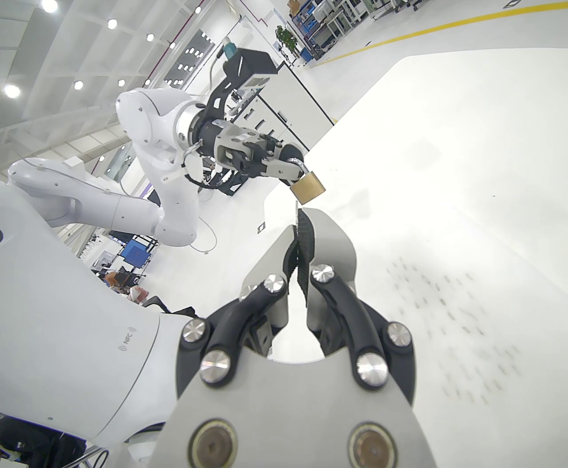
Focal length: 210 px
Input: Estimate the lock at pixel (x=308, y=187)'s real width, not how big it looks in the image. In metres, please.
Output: 0.038 metres.
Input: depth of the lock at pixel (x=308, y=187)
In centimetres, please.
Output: 28.5 centimetres.
